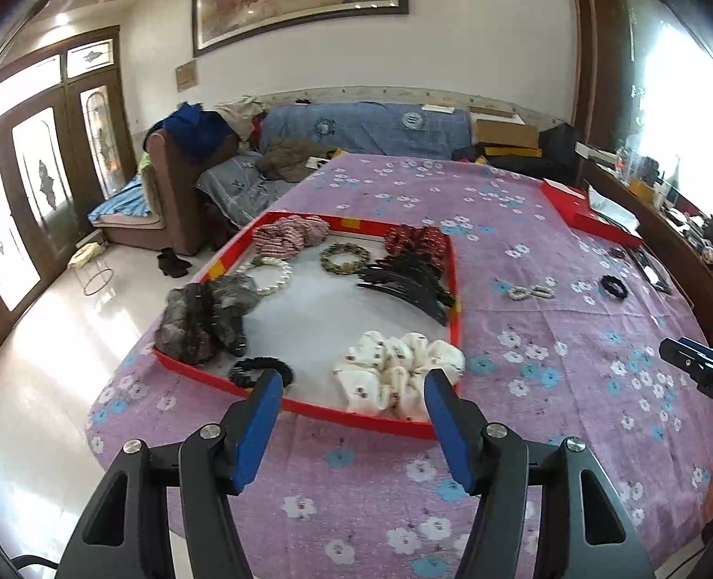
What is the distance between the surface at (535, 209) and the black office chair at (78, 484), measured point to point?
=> I can't find the black office chair in this picture.
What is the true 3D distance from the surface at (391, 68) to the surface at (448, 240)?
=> Around 1876 mm.
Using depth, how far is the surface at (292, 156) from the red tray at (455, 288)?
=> Around 1703 mm.
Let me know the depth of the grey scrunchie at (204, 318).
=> Around 223 mm.
